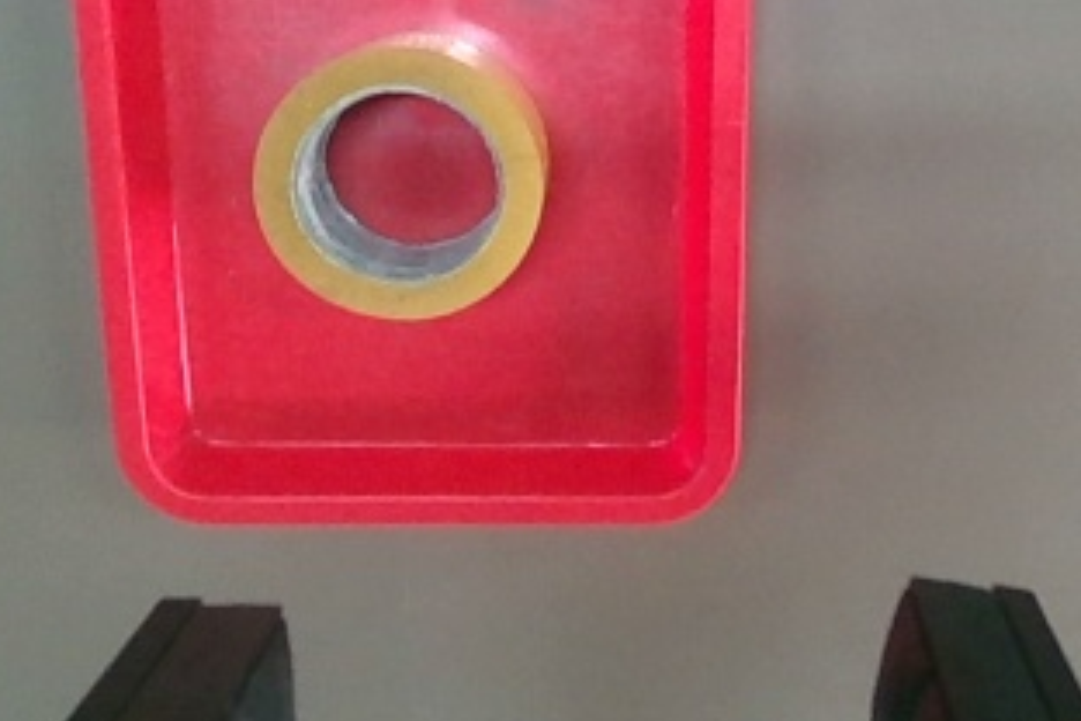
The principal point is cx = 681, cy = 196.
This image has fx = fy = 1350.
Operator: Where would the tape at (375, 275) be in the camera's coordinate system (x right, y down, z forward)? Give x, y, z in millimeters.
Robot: (-122, 32, 537)
